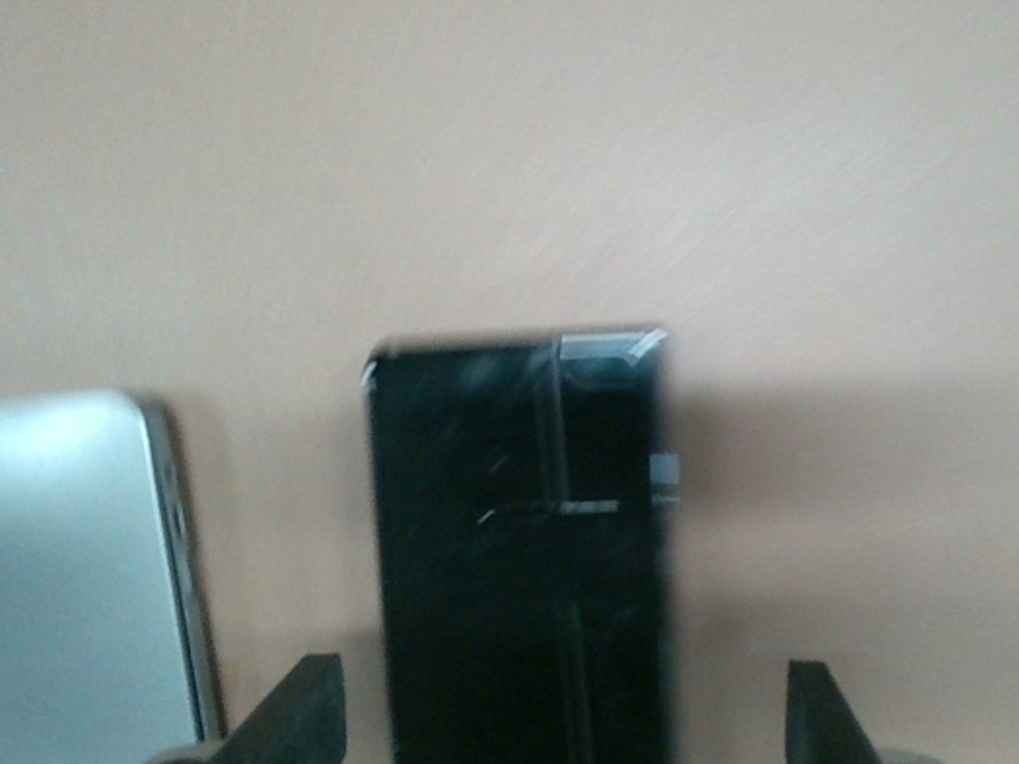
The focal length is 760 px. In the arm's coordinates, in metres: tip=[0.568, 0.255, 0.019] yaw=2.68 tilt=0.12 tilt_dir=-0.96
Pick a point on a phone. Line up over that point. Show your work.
Phone: pixel (518, 578)
Going straight down, the gripper lands at: (581, 657)
Error right in the picture ≈ -0.015 m
Error up in the picture ≈ 0.018 m
Picture right, in the arm's axes = (cos(yaw), sin(yaw)) = (cos(2.68), sin(2.68)) = (-0.895, 0.445)
Picture up, in the arm's axes = (-sin(yaw), cos(yaw)) = (-0.445, -0.895)
Move = error right * picture right + error up * picture up = -0.015 * (-0.895, 0.445) + 0.018 * (-0.445, -0.895) = (0.005, -0.023) m
New position = tip + move = (0.568, 0.255) + (0.005, -0.023) = (0.573, 0.232) m
Distance to move = sqrt(0.005^2 + (-0.023)^2) = 0.024 m
Lined up before moving (within 0.02 m)? 0.024 >= 0.02, so no
